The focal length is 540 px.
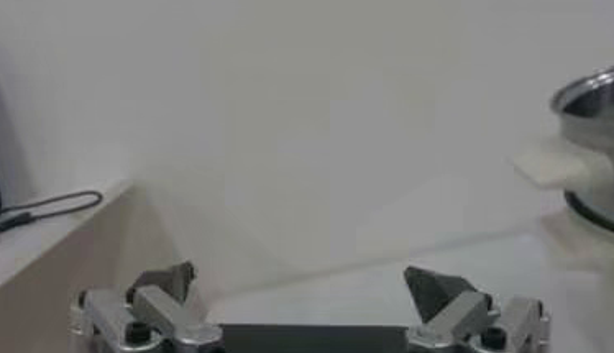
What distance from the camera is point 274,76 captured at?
0.707 meters

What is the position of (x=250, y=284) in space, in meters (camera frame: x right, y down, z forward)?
(-0.082, 0.153, 0.776)

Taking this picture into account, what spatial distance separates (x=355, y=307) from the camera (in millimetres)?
656

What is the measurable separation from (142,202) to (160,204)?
2.6 centimetres

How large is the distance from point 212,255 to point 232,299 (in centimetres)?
6.8

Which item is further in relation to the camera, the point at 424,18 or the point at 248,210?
the point at 248,210

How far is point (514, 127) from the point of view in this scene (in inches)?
27.62

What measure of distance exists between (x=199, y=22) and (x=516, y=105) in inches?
16.67

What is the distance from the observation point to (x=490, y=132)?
705mm

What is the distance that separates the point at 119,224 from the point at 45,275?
14.6cm

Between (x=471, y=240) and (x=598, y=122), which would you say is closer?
(x=598, y=122)

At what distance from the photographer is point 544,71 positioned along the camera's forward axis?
26.88 inches

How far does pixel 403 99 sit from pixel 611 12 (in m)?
0.270

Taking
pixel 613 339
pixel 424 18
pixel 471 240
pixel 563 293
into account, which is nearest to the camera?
pixel 613 339

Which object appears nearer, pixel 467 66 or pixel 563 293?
pixel 563 293

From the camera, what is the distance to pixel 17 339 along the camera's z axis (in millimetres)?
822

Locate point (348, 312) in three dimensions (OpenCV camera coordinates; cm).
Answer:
(4.8, 16.0, 65.1)

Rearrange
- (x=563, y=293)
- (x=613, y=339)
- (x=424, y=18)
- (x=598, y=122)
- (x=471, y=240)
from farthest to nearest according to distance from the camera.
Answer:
1. (x=471, y=240)
2. (x=424, y=18)
3. (x=563, y=293)
4. (x=613, y=339)
5. (x=598, y=122)

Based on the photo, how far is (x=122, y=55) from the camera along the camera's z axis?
714 millimetres

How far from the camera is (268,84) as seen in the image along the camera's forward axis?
27.94 inches

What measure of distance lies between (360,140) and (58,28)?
1.441 feet

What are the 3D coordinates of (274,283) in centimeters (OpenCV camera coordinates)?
(-4.7, 15.0, 77.2)

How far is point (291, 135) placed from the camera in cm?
72.3
